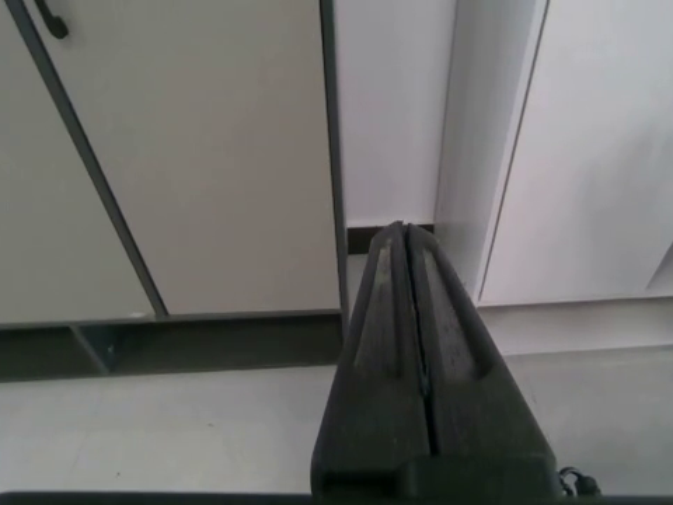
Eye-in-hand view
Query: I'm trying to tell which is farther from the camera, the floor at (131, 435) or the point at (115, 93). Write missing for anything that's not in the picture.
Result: I think the floor at (131, 435).
